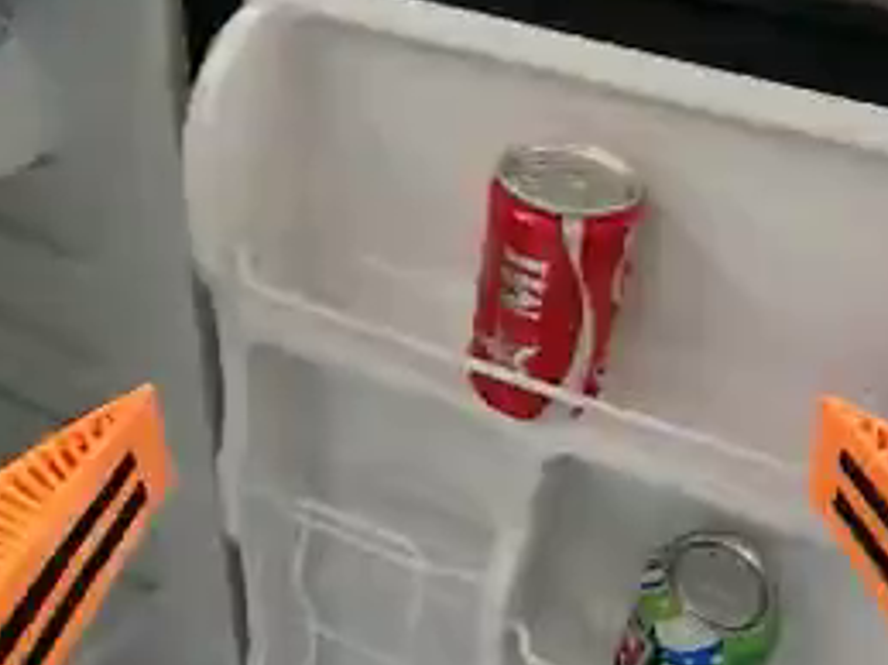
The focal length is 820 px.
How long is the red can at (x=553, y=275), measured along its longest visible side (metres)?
0.107 meters
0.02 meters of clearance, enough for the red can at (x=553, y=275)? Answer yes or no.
no
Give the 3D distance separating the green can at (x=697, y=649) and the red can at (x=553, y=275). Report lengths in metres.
0.196 meters
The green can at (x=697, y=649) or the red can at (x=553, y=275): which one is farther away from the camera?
the green can
